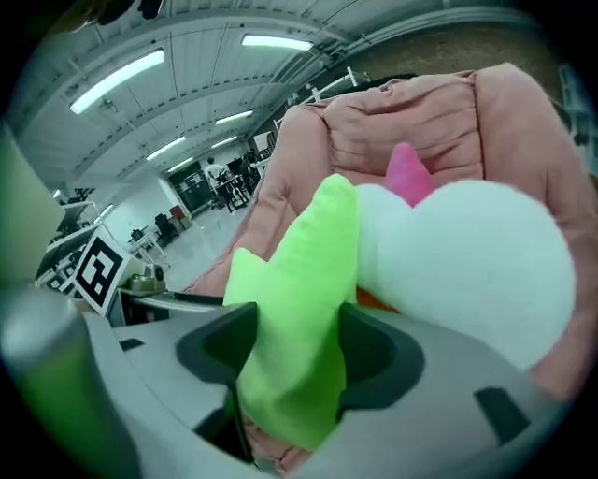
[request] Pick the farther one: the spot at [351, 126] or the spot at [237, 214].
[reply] The spot at [237, 214].
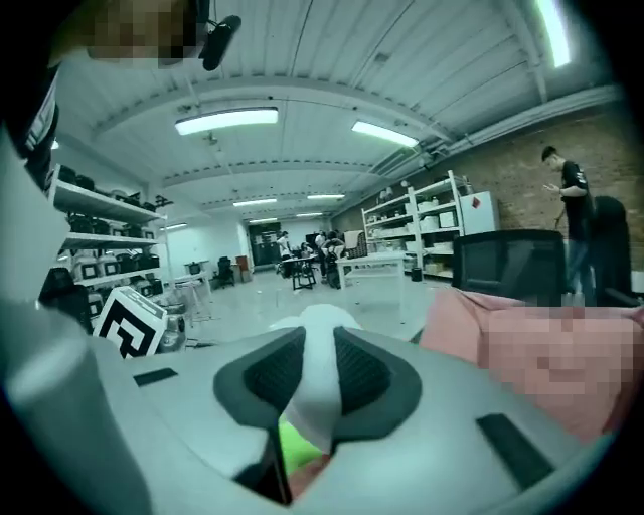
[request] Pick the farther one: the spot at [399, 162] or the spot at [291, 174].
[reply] The spot at [291, 174].
